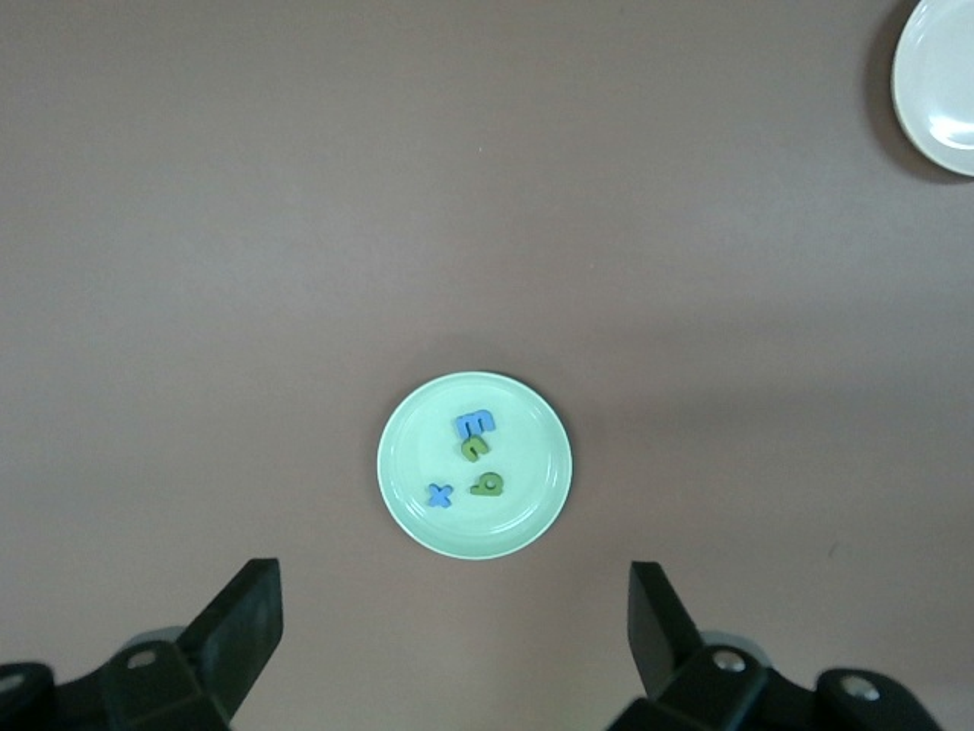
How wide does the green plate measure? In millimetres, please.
Around 198 millimetres.
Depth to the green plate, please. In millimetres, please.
Around 619 millimetres.
